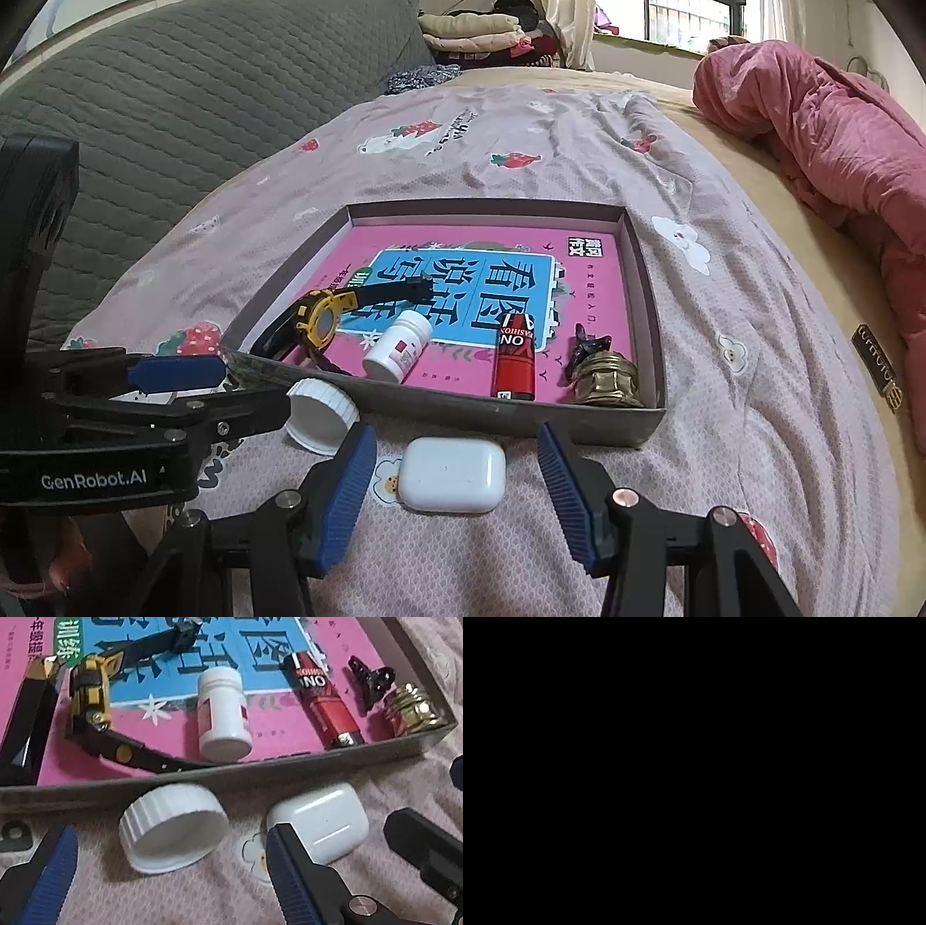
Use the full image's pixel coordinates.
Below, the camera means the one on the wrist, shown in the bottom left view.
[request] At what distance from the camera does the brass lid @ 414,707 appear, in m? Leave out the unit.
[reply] 0.204
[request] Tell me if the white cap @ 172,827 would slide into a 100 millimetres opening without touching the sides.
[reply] yep
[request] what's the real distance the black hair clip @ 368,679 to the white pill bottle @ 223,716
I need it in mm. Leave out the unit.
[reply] 119
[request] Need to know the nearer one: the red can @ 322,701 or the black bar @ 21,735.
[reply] black bar
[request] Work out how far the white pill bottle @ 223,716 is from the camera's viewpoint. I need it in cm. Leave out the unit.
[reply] 18.9
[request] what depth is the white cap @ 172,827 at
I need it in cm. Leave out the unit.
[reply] 16.2
